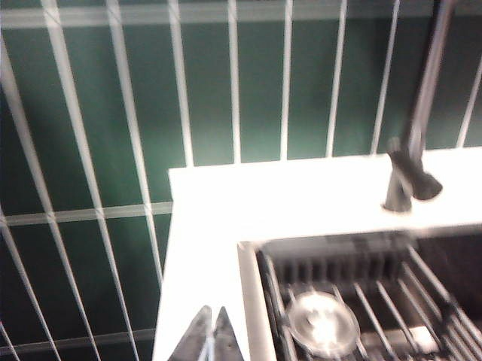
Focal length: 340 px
Q1. How far left or right should I steer the arm to line up with the round steel strainer lid near <324, 325>?
A1. right 99 mm

Q2. In this picture, how far from the camera is the round steel strainer lid near <324, 325>?
A2. 410 mm

Q3. Which direction along the image's vertical axis must the gripper shift to point at the round steel strainer lid near <324, 325>?
A3. down

